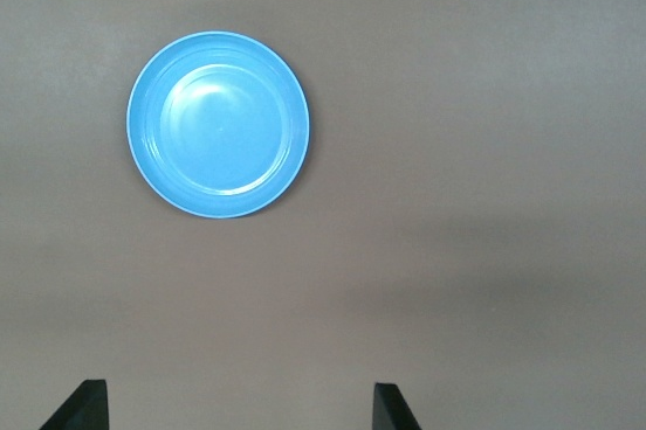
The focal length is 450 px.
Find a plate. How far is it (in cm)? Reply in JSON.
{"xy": [219, 124], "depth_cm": 51.1}
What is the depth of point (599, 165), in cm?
51.1
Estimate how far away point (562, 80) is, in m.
0.49
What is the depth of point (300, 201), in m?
0.53
